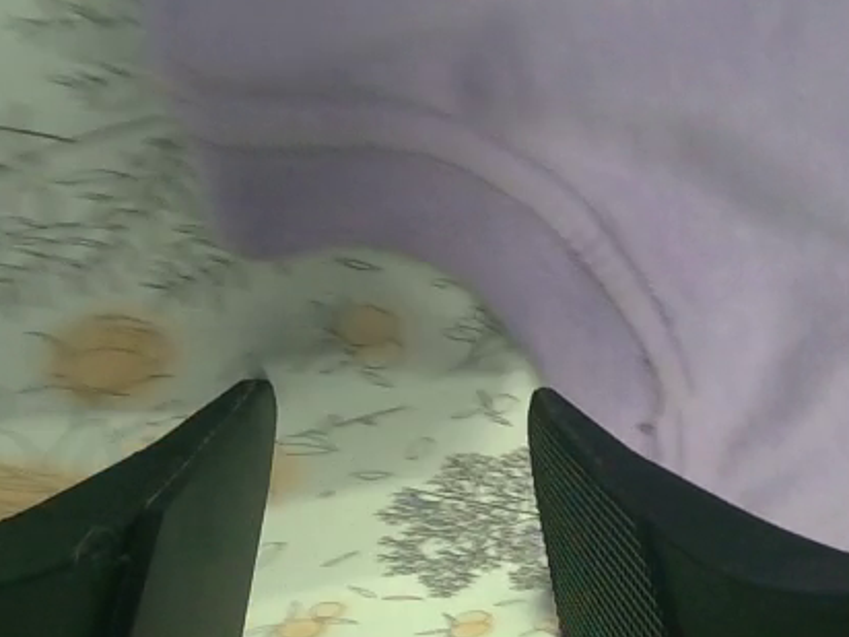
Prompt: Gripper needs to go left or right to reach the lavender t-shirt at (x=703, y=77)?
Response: right

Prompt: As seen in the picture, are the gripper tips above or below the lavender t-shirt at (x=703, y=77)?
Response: below

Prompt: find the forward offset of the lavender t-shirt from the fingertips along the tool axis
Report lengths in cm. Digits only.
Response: 2.3

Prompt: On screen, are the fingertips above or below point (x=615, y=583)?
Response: above

